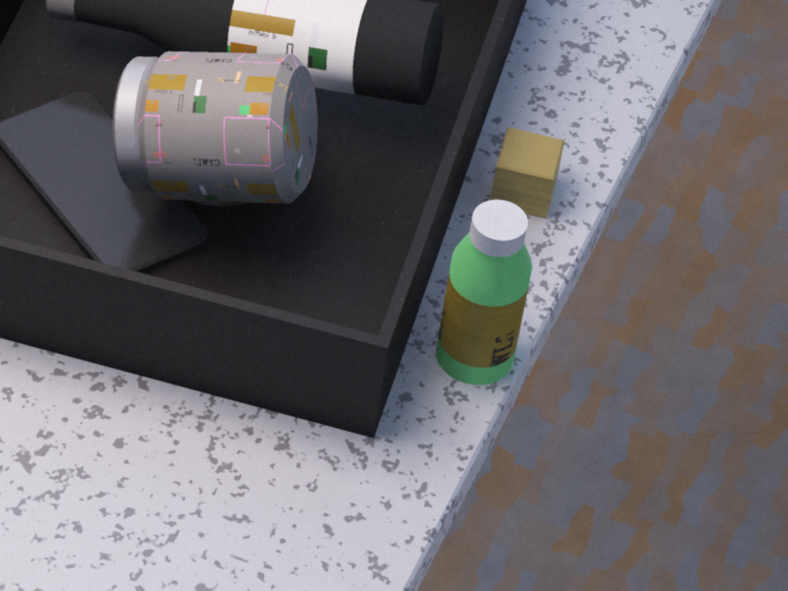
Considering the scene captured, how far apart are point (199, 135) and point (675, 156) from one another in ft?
5.195

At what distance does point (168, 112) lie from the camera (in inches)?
64.98

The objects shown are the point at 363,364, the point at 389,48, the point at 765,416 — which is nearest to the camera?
the point at 363,364

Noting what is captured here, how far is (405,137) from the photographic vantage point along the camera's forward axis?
180.8 centimetres

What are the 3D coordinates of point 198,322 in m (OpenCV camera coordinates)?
(-0.105, 0.014, 1.621)

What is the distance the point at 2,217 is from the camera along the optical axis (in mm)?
1730

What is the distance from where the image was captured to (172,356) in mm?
1646

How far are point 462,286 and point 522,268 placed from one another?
0.034 meters

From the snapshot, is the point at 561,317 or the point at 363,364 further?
the point at 561,317

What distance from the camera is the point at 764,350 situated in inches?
118.23

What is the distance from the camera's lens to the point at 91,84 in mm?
1811

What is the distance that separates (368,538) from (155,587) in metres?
0.118

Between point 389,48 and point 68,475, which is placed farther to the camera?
point 389,48

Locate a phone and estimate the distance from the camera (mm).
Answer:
[94,188], 1742 mm

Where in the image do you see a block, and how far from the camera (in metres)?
[528,171], 1.755 metres

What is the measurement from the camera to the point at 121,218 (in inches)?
68.03

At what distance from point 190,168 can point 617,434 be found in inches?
51.64

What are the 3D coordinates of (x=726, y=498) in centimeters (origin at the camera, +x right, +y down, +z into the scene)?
(31.6, 19.3, 287.0)

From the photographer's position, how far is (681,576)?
9.190ft
